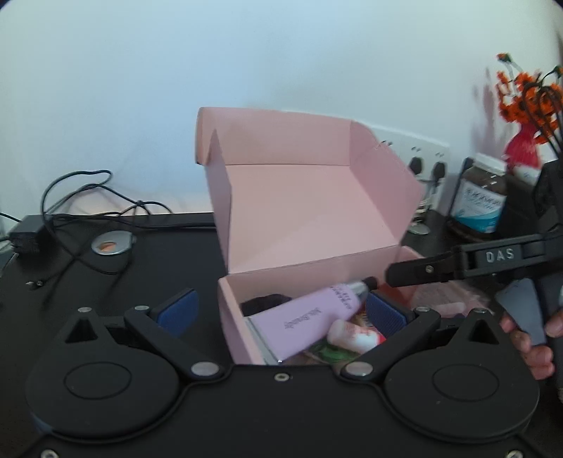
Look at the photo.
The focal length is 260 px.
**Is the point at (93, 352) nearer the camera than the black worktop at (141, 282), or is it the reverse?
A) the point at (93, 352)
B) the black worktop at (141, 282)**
A

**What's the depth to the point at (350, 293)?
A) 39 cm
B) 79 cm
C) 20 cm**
C

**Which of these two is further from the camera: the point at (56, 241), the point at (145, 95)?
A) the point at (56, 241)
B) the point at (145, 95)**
B

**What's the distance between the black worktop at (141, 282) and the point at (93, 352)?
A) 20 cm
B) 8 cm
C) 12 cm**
A

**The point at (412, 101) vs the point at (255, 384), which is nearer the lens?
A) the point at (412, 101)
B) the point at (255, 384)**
B

